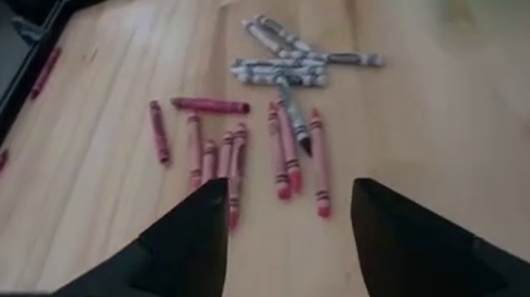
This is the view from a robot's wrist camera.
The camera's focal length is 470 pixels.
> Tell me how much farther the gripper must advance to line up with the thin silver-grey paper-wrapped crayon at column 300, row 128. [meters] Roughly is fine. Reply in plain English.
0.22 m along the approach axis.
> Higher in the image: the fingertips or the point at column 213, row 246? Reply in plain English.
In the image, the fingertips appear higher than the point at column 213, row 246.
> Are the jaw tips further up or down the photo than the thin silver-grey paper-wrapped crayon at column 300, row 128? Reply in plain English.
The jaw tips are further down in the photo.
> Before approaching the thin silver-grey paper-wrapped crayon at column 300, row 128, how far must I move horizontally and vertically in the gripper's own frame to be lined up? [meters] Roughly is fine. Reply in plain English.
It's 0.02 m right and 0.07 m down.
